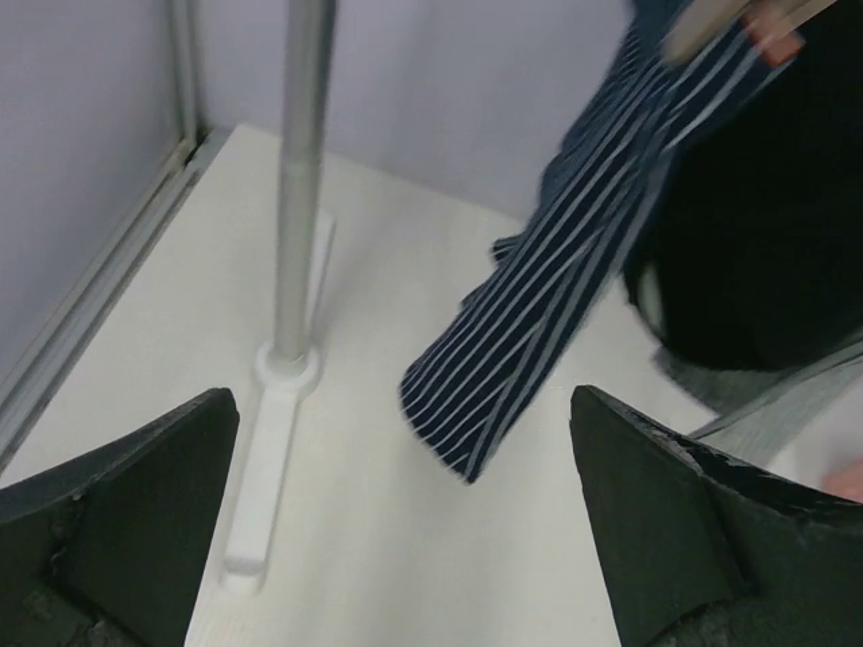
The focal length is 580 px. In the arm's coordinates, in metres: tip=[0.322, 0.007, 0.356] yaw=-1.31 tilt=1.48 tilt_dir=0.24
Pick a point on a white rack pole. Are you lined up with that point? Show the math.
White rack pole: pixel (302, 134)
Where the gripper would land if lowered straight down: (304, 608)
Error right in the image ~ -0.037 m
Error up in the image ~ 0.178 m
Image right, in the arm's axes = (cos(yaw), sin(yaw)) = (cos(-1.31), sin(-1.31)) = (0.258, -0.966)
Image up, in the arm's axes = (-sin(yaw), cos(yaw)) = (0.966, 0.258)
Move = error right * image right + error up * image up = -0.037 * (0.258, -0.966) + 0.178 * (0.966, 0.258) = (0.162, 0.082) m
Target = tip + move = (0.322, 0.007) + (0.162, 0.082) = (0.484, 0.089) m
Length of the move = sqrt(0.162**2 + 0.082**2) = 0.182 m
Lined up (within 0.02 m)? 0.182 >= 0.02, so no
